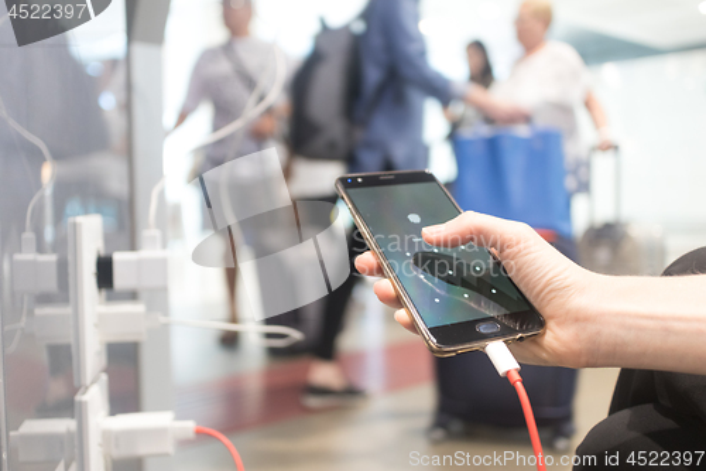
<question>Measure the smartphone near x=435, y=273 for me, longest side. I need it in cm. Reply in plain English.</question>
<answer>A ruler laid along the smartphone near x=435, y=273 would read about 14.5 centimetres.</answer>
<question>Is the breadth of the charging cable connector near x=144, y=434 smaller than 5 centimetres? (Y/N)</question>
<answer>Y</answer>
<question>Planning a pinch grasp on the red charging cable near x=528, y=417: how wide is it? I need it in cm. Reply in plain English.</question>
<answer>A gripper closing on the red charging cable near x=528, y=417 needs an opening of about 0.4 centimetres.</answer>
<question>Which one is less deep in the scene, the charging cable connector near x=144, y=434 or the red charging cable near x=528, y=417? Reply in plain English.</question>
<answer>In the depth comparison of the charging cable connector near x=144, y=434 and the red charging cable near x=528, y=417, the closer one is the red charging cable.</answer>
